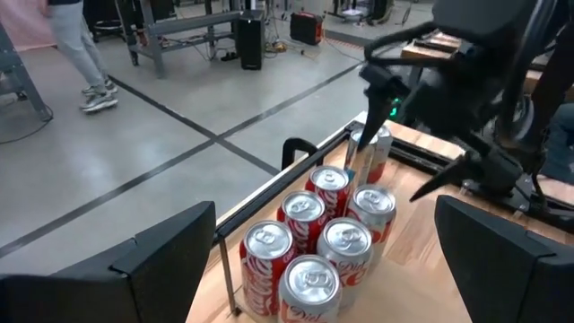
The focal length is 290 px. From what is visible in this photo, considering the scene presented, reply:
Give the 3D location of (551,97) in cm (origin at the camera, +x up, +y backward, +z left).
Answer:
(10.8, -46.6, -42.6)

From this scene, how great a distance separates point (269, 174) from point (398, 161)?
1358 millimetres

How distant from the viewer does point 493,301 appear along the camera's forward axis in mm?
78

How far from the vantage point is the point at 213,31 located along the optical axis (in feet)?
12.49

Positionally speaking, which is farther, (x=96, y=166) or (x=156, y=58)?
(x=156, y=58)

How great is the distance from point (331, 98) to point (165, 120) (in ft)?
5.45

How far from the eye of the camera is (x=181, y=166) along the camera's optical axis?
2072 millimetres

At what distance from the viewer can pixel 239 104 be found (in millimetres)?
2900

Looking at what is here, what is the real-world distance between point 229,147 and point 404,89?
2.06m

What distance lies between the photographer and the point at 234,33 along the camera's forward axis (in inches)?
147.24

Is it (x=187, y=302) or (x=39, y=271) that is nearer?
(x=187, y=302)

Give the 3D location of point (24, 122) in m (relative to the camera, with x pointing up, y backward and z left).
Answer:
(0.352, -2.445, 2.248)

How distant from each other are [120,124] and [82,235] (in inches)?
49.09

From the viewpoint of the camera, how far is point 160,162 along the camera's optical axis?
2090mm

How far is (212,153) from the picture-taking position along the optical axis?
2211 mm

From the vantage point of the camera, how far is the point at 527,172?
56.3 centimetres

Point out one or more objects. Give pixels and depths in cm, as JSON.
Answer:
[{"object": "person", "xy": [77, 45], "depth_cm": 228.5}]

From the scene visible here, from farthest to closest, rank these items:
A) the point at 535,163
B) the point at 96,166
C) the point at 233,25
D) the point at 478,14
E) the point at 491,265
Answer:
the point at 233,25 → the point at 96,166 → the point at 535,163 → the point at 478,14 → the point at 491,265
